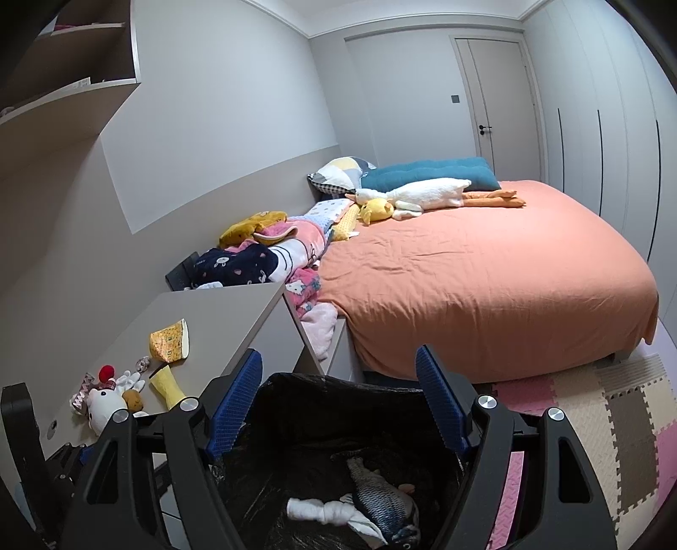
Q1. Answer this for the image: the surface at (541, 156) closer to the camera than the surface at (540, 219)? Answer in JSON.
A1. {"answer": false}

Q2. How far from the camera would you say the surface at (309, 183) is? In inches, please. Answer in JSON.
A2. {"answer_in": 73.1}

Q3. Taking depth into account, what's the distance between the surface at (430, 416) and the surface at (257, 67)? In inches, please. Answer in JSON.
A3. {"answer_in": 76.2}

